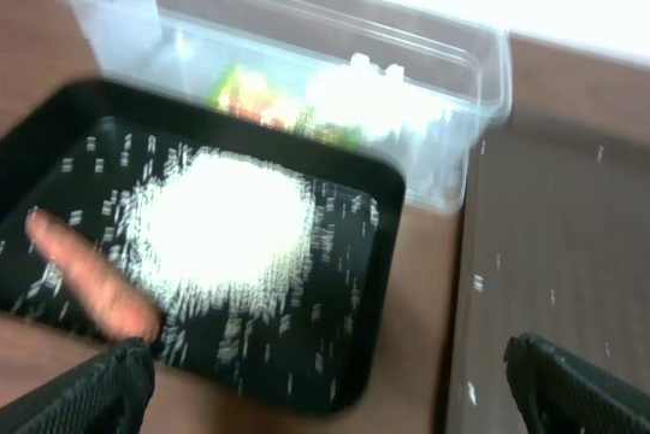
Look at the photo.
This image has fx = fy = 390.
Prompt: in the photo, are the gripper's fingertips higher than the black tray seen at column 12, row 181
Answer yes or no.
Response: No.

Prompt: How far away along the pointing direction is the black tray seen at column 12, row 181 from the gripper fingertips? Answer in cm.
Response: Approx. 18.0 cm.

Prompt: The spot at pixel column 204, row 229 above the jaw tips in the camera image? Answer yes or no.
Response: Yes.

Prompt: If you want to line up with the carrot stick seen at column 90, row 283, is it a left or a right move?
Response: My answer: left.

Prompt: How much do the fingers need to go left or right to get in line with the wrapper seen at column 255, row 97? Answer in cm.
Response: Roughly 5.5 cm to the left for the wrapper seen at column 255, row 97.

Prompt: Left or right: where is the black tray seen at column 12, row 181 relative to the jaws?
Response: Left for the black tray seen at column 12, row 181.

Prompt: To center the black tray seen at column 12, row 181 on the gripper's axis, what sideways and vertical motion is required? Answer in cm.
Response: To center the black tray seen at column 12, row 181 on the tool axis, the gripper moves 21.8 cm to the left and 2.3 cm down.

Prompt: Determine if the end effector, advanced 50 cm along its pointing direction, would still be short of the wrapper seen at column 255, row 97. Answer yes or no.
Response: no

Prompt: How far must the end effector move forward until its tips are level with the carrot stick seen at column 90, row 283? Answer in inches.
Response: About 4.5 in, forward only.

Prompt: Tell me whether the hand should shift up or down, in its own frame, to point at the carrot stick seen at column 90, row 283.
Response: To aim directly at the carrot stick seen at column 90, row 283, the end effector must shift, in its own frame, down.

